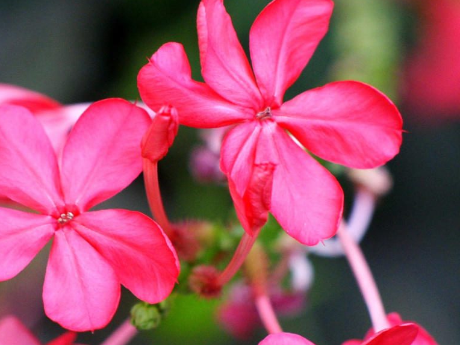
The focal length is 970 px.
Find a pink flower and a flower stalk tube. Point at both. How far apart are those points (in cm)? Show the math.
Pink flower: pixel (270, 119), depth ≈ 10.1 cm
Flower stalk tube: pixel (363, 277), depth ≈ 11.6 cm
Difference in the image plane ≈ 2.2 cm
Depth difference = 11.6 − 10.1 = 1.5 cm
Total distance = √(difference in the image plane² + depth difference²) = √(2.2² + 1.5²) = 2.7 cm
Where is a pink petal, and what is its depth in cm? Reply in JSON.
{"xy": [344, 124], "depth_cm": 9.9}
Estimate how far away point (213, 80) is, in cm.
9.9
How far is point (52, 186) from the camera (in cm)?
10.3
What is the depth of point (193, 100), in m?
0.098
